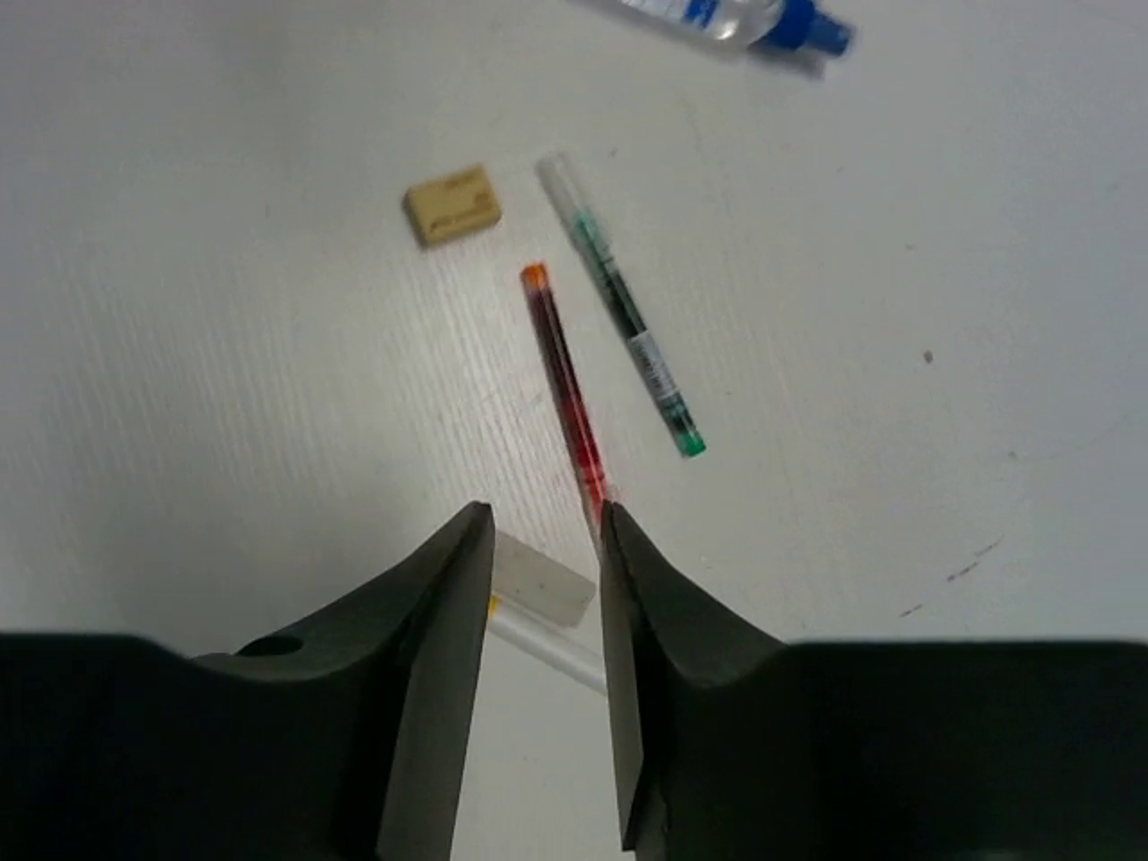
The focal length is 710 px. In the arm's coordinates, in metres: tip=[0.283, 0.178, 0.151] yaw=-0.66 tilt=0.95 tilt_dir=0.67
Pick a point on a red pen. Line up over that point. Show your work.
Red pen: at (547, 327)
Where the gripper would land: (451, 488)
Offset right in the image ≈ 0.038 m
Offset up in the image ≈ 0.066 m
Image right, in the arm's axes = (cos(yaw), sin(yaw)) = (cos(-0.66), sin(-0.66)) = (0.790, -0.613)
Image up, in the arm's axes = (-sin(yaw), cos(yaw)) = (0.613, 0.790)
Move = offset right × image right + offset up × image up = 0.038 × (0.790, -0.613) + 0.066 × (0.613, 0.790) = (0.070, 0.029) m
New position = tip + move = (0.283, 0.178) + (0.070, 0.029) = (0.353, 0.207) m
Length of the move = √(0.070² + 0.029²) = 0.076 m
Lined up before moving (within 0.02 m)? 0.076 ≥ 0.02, so no
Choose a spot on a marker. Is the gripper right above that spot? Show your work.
Marker: at (556, 171)
Where the gripper would land: (451, 488)
Offset right in the image ≈ 0.043 m
Offset up in the image ≈ 0.134 m
Image right, in the arm's axes = (cos(yaw), sin(yaw)) = (cos(-0.66), sin(-0.66)) = (0.790, -0.613)
Image up, in the arm's axes = (-sin(yaw), cos(yaw)) = (0.613, 0.790)
Move = offset right × image right + offset up × image up = 0.043 × (0.790, -0.613) + 0.134 × (0.613, 0.790) = (0.116, 0.080) m
New position = tip + move = (0.283, 0.178) + (0.116, 0.080) = (0.399, 0.258) m
Length of the move = √(0.116² + 0.080²) = 0.141 m
Lined up (within 0.02 m)? 0.141 ≥ 0.02, so no
